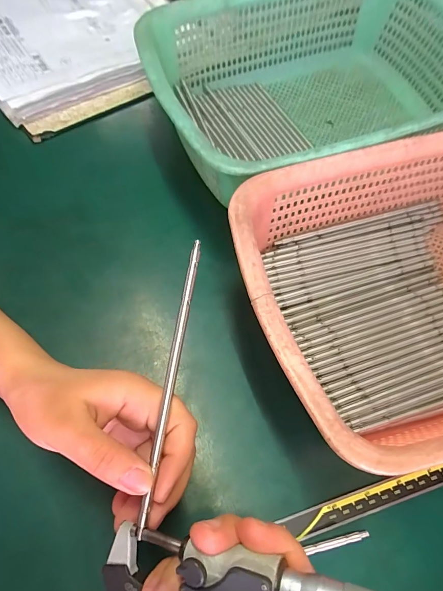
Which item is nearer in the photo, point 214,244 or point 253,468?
point 253,468

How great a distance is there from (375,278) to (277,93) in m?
0.260

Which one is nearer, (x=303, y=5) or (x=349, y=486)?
(x=349, y=486)

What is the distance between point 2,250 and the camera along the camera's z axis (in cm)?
30.9

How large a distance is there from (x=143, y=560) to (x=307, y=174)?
0.276 meters

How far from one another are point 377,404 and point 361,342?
0.168 feet

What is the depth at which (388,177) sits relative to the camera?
1.032 ft

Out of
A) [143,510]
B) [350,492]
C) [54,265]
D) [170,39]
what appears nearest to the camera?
[143,510]

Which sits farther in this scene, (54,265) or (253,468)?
(54,265)

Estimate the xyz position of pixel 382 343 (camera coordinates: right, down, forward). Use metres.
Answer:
(0.124, 0.042, 0.273)

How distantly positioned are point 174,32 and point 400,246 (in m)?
0.294

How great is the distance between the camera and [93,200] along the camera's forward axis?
355mm

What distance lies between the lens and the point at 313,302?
0.292 meters

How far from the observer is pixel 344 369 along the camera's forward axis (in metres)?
0.257

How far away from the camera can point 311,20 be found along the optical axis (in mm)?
439

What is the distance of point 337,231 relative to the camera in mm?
327

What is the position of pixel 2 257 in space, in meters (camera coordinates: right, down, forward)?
(-0.189, -0.028, 0.306)

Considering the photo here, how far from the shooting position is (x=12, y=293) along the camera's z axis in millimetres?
291

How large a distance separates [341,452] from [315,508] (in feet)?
0.241

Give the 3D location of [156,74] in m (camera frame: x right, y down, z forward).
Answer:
(-0.053, -0.168, 0.323)

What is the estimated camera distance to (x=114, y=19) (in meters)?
0.472

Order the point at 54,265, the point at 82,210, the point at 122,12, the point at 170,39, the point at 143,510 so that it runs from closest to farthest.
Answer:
the point at 143,510 → the point at 54,265 → the point at 82,210 → the point at 170,39 → the point at 122,12

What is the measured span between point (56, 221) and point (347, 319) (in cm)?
27.0
